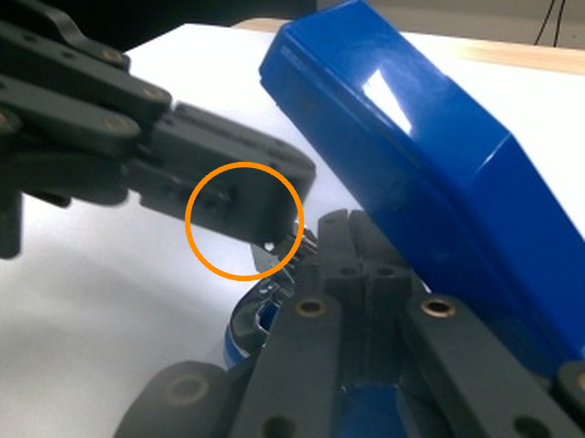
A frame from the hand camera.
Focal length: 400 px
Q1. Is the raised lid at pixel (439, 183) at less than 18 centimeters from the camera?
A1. Yes.

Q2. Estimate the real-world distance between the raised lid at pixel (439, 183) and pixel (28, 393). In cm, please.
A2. Looks like 15.2 centimeters.

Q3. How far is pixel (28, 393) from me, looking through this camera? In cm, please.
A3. Somewhere near 14.1 centimeters.

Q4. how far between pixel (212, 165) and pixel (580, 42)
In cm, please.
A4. roughly 141.8 centimeters

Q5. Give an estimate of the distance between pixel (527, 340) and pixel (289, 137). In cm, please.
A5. ~19.2 centimeters

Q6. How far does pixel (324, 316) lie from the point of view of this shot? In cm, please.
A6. Close to 6.5 centimeters.

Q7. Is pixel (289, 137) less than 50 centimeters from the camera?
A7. Yes.

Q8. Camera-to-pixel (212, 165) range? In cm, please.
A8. Approximately 9.7 centimeters.

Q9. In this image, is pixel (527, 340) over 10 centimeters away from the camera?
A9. No.

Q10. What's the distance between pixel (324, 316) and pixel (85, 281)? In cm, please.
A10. Around 14.7 centimeters.

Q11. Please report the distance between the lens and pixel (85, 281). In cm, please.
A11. Close to 17.7 centimeters.

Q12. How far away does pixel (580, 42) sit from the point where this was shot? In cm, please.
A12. Approximately 110.7 centimeters.

